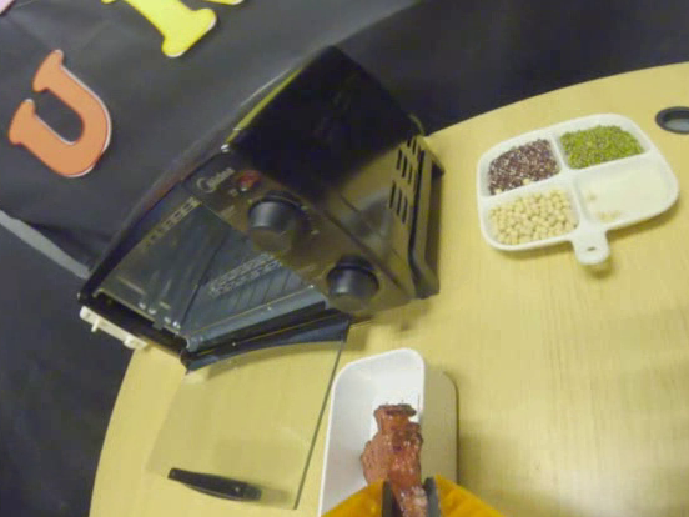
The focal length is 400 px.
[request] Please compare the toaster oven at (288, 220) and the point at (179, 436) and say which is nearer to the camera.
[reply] toaster oven at (288, 220)
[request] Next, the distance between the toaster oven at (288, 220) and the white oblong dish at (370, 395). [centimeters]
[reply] 13.9
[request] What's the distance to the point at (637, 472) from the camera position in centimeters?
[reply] 13.1
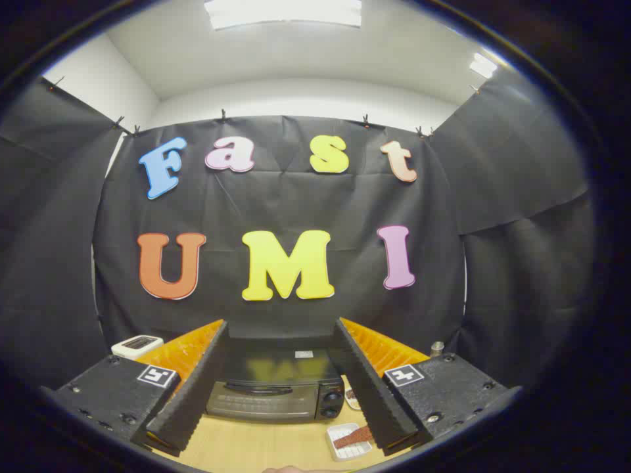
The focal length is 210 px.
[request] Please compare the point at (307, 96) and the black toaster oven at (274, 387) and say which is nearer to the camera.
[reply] black toaster oven at (274, 387)
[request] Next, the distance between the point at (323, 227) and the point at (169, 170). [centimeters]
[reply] 75.2
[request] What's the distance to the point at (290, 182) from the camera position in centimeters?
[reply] 84.2
